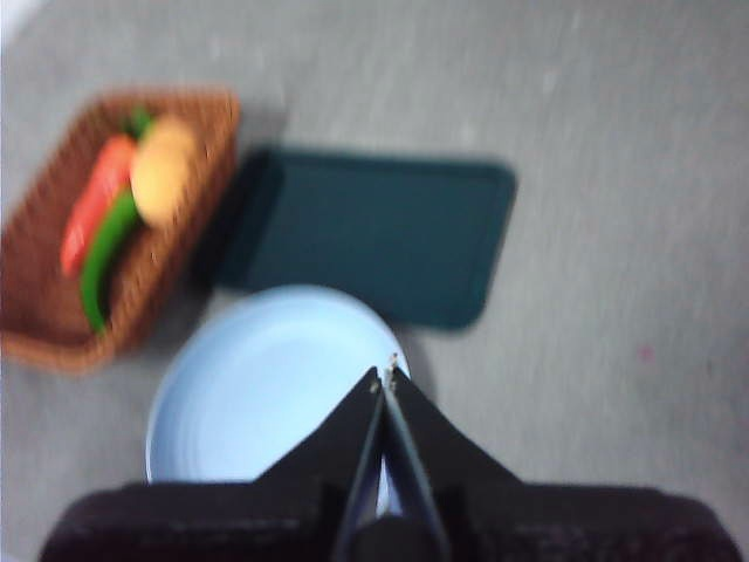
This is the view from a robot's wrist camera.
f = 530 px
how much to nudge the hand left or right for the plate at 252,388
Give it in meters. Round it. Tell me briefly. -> To be in line with the plate at 252,388, the fingertips should slide 0.10 meters left.
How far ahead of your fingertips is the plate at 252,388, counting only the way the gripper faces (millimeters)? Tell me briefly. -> Along the tool axis, the plate at 252,388 sits beyond the tool tip by 242 millimeters.
